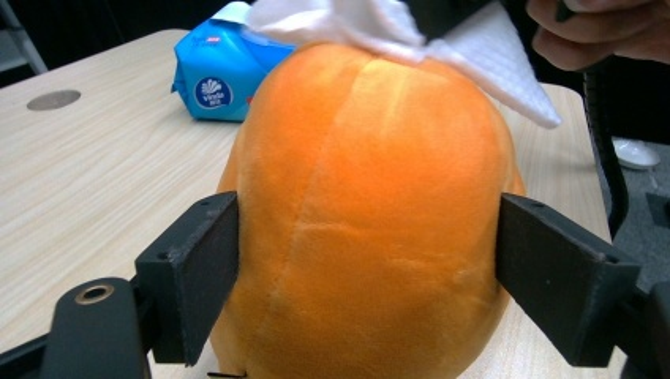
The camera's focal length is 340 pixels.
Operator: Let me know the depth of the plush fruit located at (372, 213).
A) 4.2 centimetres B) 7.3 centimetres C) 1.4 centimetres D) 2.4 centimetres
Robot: B
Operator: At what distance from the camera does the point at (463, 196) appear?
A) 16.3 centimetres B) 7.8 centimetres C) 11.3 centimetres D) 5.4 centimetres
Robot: B
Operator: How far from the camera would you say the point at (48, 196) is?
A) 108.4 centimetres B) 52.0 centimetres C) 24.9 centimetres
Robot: C
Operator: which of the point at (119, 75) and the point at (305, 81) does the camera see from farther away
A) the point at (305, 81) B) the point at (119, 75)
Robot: B
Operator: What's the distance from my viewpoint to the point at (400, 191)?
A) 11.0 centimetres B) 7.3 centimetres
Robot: B
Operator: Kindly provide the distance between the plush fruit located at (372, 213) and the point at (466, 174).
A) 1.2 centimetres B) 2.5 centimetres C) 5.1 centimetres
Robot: B
